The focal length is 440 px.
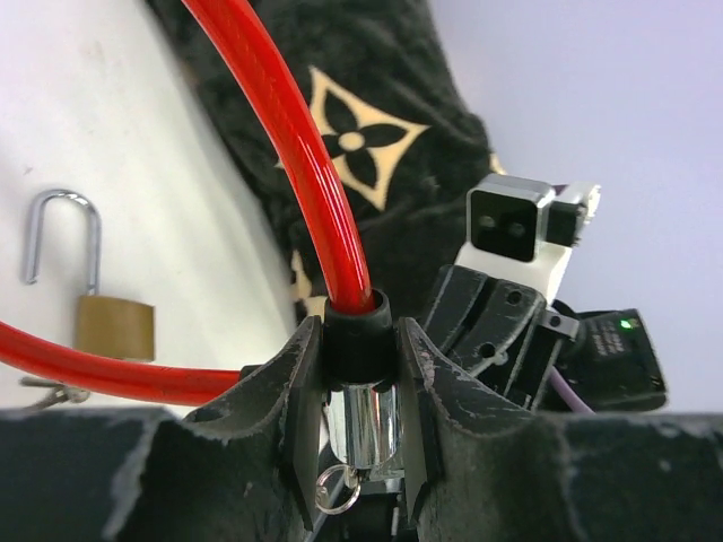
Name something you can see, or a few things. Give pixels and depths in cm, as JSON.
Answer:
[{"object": "black collar", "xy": [359, 333], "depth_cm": 12.2}]

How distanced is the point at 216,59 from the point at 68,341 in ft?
1.033

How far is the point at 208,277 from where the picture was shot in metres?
0.437

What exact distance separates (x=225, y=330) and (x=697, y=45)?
63.5 cm

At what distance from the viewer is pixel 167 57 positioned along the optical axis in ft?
1.564

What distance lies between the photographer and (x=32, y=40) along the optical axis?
1.123 feet

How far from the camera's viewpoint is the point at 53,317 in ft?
0.975

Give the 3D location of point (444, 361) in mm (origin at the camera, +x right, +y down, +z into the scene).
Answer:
(18, 22, 104)

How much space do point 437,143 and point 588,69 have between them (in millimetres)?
257

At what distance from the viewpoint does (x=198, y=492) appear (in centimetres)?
3.1

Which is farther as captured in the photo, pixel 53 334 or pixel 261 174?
pixel 261 174

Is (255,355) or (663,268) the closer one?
(255,355)

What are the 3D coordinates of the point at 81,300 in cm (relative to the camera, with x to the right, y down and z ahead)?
(-20.3, 2.2, 30.9)

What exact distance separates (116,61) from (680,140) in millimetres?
653

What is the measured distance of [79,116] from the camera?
14.16 inches

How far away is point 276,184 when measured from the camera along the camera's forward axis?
0.491m

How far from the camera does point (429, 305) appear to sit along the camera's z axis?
239 mm

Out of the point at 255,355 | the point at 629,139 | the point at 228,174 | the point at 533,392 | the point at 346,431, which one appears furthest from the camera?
the point at 629,139
